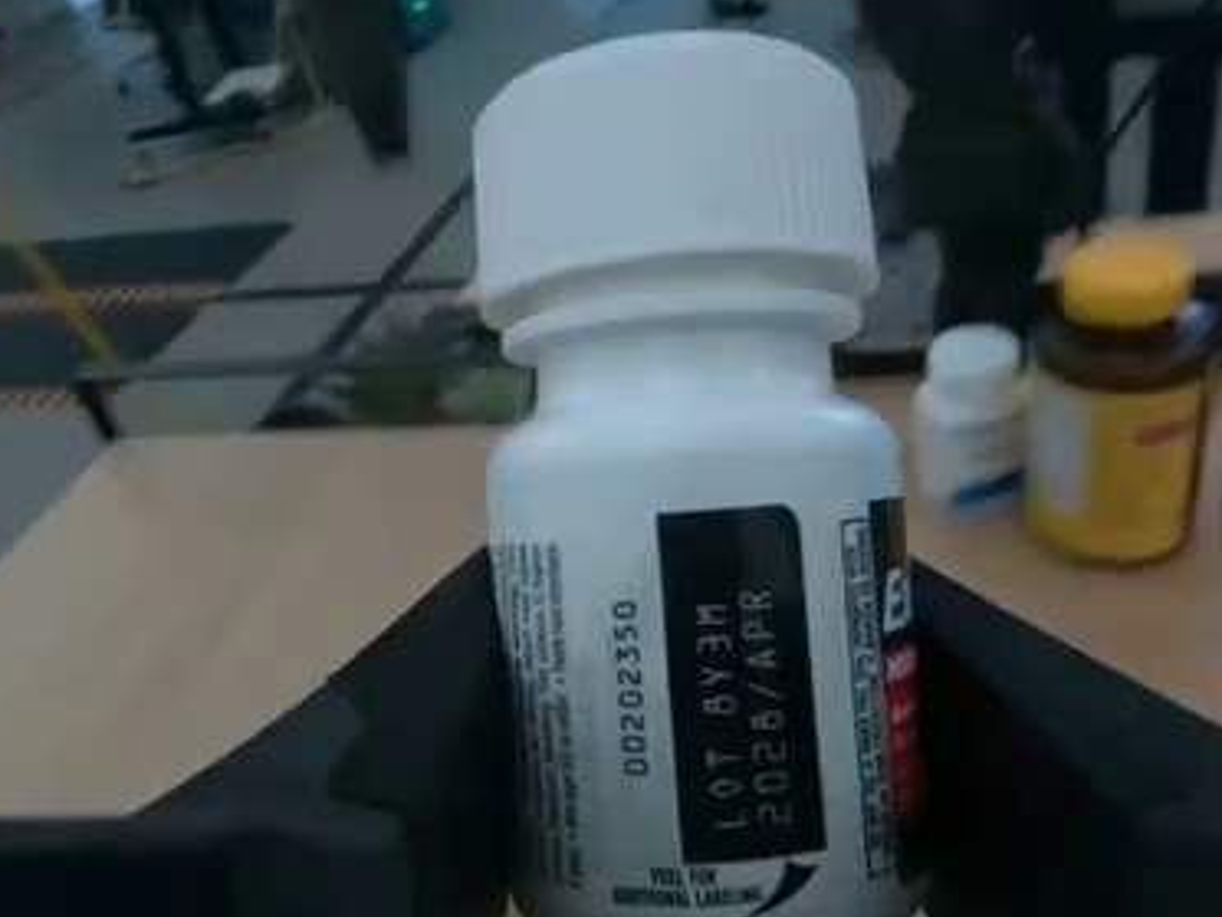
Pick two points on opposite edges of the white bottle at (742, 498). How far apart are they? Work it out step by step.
Real size ≈ 3.4 cm
Endpoints: (489, 521), (901, 485)
Size in the image = √((901 − 489)² + (521 − 485)²) = 414 px
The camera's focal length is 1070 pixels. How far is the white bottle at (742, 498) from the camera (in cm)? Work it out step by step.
Distance from the camera = focal length × real size ÷ size in the image = 1070 × 3.4 ÷ 414 = 8.8 cm
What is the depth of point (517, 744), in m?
0.085
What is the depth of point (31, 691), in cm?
32.8
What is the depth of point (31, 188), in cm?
436.0
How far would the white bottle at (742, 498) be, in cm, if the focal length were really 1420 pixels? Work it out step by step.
Distance from the camera = focal length × real size ÷ size in the image = 1420 × 3.4 ÷ 414 = 11.7 cm
